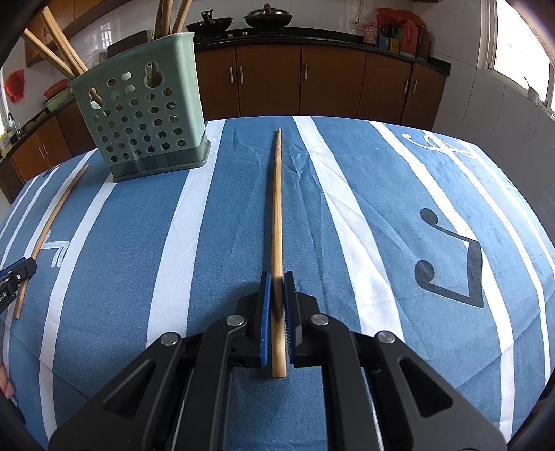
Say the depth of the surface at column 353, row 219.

About 16.8 cm.

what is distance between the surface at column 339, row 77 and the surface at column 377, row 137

About 115.8 cm.

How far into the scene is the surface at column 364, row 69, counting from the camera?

About 102.0 cm.

